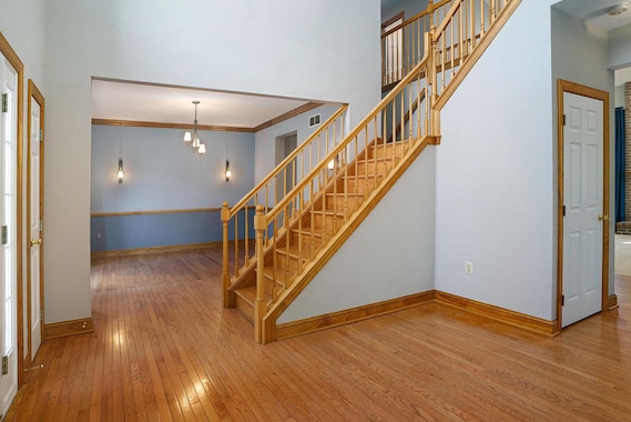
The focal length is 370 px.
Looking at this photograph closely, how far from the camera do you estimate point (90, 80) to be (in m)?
3.53

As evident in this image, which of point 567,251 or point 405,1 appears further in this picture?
point 405,1

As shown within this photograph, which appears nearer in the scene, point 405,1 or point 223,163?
point 405,1

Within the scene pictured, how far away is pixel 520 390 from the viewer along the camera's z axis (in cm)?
232

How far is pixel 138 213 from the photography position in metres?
7.88

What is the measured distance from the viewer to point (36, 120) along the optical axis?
9.95 feet

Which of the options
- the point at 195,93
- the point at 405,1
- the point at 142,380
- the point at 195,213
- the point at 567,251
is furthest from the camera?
the point at 195,213

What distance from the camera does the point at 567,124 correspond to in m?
3.35

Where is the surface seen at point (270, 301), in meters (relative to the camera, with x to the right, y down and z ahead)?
(-0.41, 0.82, 3.33)

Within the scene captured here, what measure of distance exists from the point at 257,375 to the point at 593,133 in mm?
3833

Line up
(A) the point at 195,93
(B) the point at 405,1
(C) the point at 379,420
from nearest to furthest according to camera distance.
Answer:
(C) the point at 379,420
(A) the point at 195,93
(B) the point at 405,1

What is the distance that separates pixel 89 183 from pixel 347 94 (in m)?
3.19

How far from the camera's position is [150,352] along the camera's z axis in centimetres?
302

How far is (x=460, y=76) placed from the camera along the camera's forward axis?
3934 mm

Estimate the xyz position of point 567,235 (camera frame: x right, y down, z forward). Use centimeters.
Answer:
(231, 23, 337)

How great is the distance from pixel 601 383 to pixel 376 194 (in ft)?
7.43

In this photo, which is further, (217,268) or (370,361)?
(217,268)

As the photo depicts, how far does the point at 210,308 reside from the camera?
419cm

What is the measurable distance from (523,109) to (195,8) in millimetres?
3475

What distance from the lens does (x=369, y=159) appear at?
4.87 metres

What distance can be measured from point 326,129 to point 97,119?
5055 mm

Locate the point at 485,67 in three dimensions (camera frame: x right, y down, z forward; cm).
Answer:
(170, -143, 371)

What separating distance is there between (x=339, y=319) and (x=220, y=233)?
5.72 meters
